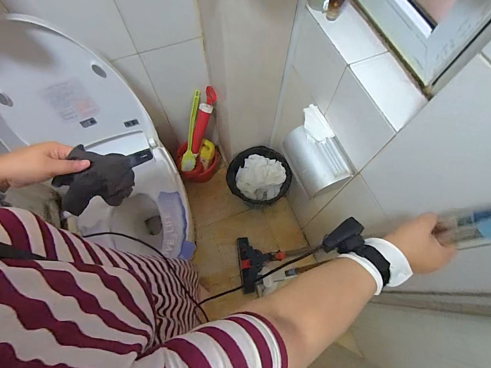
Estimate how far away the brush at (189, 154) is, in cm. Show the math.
Edges: (194, 90), (189, 171)
Actual span across the line of sight ≈ 37.7 cm
Span in the image = √((194 - 189)² + (171 - 90)²) = 81 px
Focal length ≈ 260 px
Distance = focal length × actual span / span in the image = 260 × 37.7 / 81 = 121.0 cm
